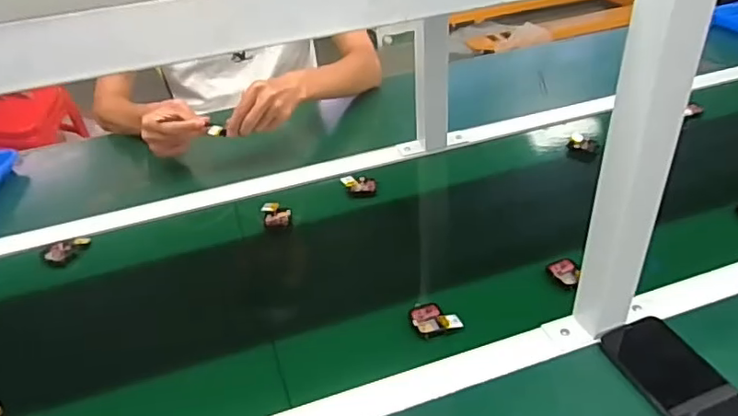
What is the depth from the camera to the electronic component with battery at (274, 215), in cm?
83.2
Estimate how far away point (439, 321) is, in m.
0.64
